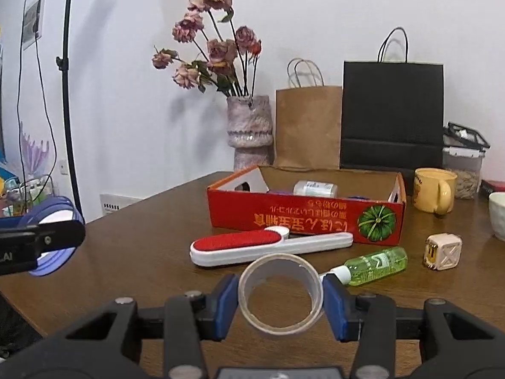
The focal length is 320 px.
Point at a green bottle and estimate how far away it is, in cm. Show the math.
Position in the image: (374, 265)
Opposite edges: (362, 255), (371, 282)
Apparent size = sqrt((371 - 362)**2 + (282 - 255)**2) = 28 px
Actual size ~ 3.4 cm
Depth = focal length * actual size / apparent size = 320 * 3.4 / 28 = 38.9 cm
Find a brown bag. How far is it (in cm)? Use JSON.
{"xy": [308, 128], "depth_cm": 85.0}
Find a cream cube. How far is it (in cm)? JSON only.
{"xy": [443, 250], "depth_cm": 38.0}
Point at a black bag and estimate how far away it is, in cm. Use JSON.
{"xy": [393, 120], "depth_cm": 71.4}
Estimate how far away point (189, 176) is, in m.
1.155
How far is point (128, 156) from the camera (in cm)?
126.5
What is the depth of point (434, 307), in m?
0.085
